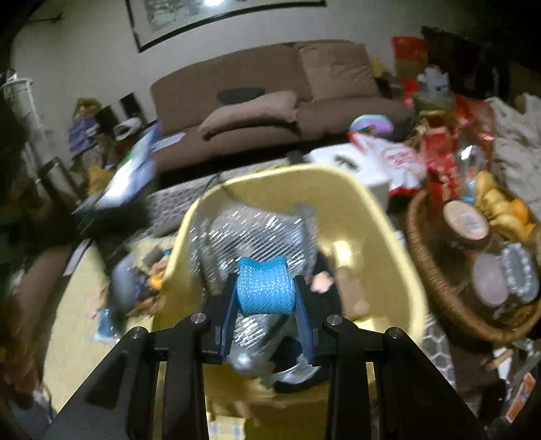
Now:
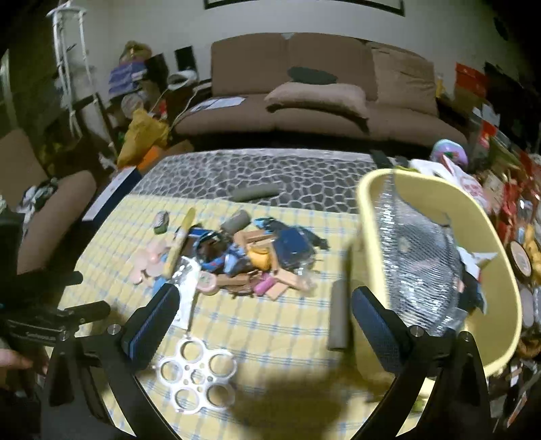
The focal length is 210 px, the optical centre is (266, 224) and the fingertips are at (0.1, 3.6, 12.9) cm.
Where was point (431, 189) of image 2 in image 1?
[290, 182]
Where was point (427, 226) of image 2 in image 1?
[277, 225]
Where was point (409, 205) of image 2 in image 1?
[259, 208]
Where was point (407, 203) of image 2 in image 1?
[255, 207]
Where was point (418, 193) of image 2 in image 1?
[276, 191]
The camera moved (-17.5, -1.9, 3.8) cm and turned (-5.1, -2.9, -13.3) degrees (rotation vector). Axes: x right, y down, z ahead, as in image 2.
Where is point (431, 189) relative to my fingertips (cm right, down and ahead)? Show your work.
Same point in image 1: (290, 182)
Lens distortion: too large to triangulate
Depth by eye ~ 22.6 cm
Right of the camera ~ 23.5 cm
Down from the camera ~ -5.0 cm
From the fingertips = (right, down, depth) - fingertips = (23.5, -5.0, 22.6) - (0.1, 3.6, 12.9) = (23.4, -8.6, 9.7) cm
Between the fingers? no
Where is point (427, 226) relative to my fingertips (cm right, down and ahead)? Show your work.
Same point in image 1: (277, 225)
Lens distortion: too large to triangulate
Depth by eye ~ 20.7 cm
Right of the camera ~ 20.5 cm
Down from the camera ~ 0.2 cm
From the fingertips = (right, down, depth) - fingertips = (20.5, 0.2, 20.7) - (0.1, 3.6, 12.9) = (20.4, -3.4, 7.8) cm
Between the fingers? no
